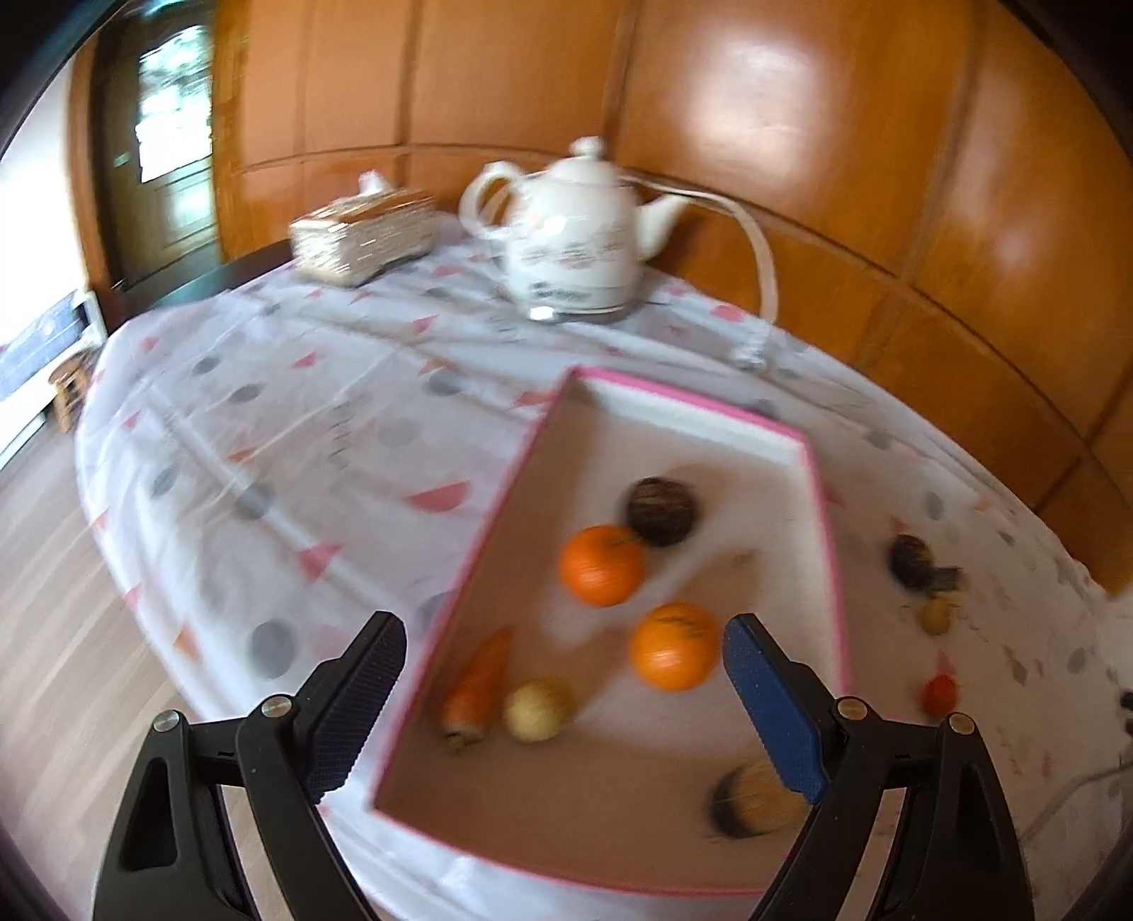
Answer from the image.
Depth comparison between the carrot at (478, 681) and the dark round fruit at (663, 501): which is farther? The dark round fruit, it's more distant.
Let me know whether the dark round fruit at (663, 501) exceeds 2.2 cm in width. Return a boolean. true
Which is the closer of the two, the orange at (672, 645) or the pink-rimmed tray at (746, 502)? It looks like the orange is nearer.
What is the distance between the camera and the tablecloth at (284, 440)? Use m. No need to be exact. Around 0.27 m.
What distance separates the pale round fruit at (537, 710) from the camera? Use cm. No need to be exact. The camera is 16 cm from the pale round fruit at (537, 710).
